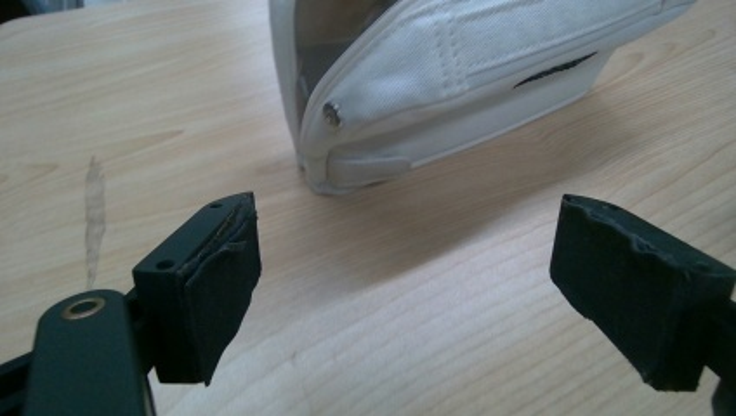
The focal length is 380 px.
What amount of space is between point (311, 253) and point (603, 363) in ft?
0.452

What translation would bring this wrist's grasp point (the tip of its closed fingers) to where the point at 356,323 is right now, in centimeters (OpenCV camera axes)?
(-1.5, 4.9, 5.5)

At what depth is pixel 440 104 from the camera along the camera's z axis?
0.490 ft

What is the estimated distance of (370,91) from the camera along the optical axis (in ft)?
0.459

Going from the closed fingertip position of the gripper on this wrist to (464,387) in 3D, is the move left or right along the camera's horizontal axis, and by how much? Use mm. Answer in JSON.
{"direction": "right", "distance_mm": 29}

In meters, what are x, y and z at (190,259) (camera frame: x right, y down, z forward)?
(-0.032, 0.009, 0.068)

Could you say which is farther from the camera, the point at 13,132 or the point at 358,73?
the point at 13,132

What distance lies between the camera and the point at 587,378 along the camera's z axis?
15.5 cm

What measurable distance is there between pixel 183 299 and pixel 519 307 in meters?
0.151

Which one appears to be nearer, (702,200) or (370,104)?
(370,104)

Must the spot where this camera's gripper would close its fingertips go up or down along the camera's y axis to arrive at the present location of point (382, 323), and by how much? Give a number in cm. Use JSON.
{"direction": "down", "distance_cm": 4.9}

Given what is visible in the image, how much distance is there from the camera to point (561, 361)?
6.26 inches

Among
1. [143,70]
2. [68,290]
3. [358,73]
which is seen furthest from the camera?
[143,70]

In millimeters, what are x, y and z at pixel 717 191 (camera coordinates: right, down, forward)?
(201, -10, 215)

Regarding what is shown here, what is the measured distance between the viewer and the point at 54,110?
9.57 inches

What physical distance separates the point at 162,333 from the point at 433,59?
127 millimetres

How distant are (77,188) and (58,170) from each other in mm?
20

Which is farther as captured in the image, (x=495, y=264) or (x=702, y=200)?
(x=702, y=200)

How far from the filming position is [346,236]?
0.192m

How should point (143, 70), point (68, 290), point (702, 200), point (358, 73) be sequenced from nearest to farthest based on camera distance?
point (358, 73), point (68, 290), point (702, 200), point (143, 70)

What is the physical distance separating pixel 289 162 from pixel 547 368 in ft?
0.547

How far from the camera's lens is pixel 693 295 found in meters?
0.060

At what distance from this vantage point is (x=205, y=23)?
12.17 inches

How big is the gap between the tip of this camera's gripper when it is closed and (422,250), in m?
0.082

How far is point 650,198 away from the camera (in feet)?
0.692

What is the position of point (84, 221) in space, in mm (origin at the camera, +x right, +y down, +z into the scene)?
(-148, 7, 194)

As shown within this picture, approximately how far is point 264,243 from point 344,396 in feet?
0.267
